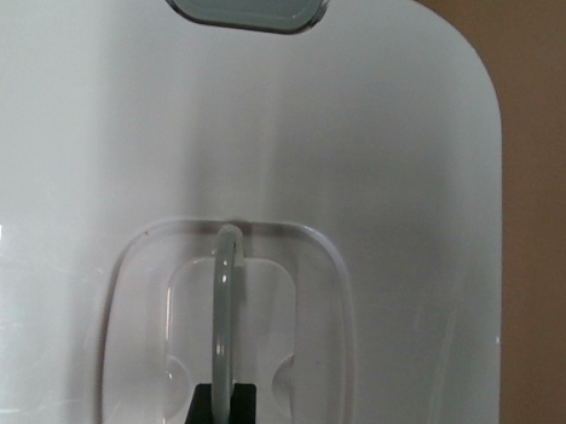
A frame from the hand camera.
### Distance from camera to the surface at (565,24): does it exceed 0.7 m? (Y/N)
N

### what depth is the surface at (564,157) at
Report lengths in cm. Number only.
37.5

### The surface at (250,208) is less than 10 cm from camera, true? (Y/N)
N

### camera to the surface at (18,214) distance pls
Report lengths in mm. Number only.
171

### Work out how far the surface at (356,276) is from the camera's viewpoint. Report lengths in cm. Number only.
20.6

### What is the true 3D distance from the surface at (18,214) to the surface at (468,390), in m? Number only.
0.200

